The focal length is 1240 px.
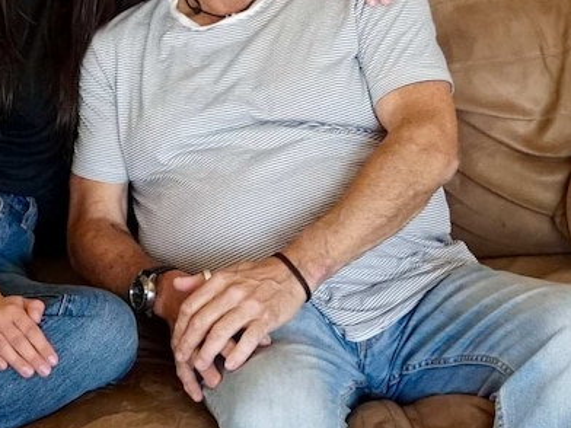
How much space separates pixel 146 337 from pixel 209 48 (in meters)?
0.43

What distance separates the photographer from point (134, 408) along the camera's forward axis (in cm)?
155

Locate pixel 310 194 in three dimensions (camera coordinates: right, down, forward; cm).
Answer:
(3, -3, 172)

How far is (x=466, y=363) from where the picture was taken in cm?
161

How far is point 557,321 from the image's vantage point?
61.2 inches

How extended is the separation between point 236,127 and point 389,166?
238 millimetres

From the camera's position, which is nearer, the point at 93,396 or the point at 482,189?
the point at 93,396

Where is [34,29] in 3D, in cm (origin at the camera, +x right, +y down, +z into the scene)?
(-37, -27, 179)

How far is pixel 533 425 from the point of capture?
4.89ft

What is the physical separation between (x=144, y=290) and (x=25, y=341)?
20cm

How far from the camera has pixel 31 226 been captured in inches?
71.6

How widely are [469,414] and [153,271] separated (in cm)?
45

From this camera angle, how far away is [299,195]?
1720 millimetres

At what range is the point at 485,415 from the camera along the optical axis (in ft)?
5.10

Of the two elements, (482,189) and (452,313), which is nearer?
(452,313)

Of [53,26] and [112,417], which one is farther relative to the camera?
[53,26]

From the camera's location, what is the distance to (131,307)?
1706 mm

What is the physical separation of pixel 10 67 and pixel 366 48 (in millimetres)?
506

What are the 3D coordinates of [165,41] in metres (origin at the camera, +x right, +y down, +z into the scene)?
(-0.18, -0.26, 1.81)

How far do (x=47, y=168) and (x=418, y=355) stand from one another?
2.03ft

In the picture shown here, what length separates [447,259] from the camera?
1780 mm
